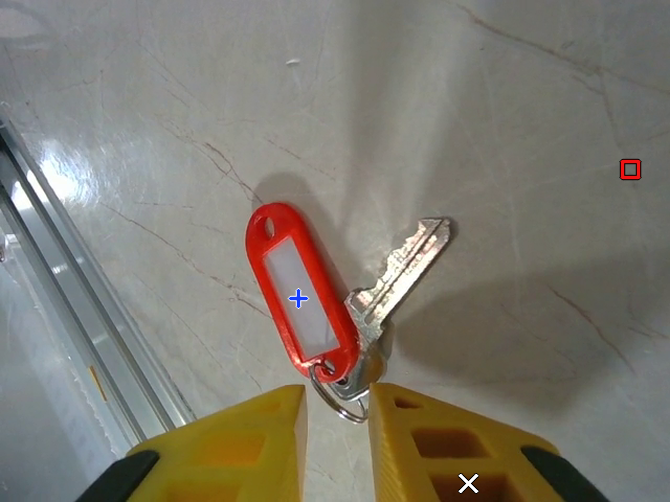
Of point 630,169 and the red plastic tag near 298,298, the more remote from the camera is the red plastic tag near 298,298.
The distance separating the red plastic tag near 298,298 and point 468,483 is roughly 6.0 cm.
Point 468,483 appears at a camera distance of 5.9 cm.
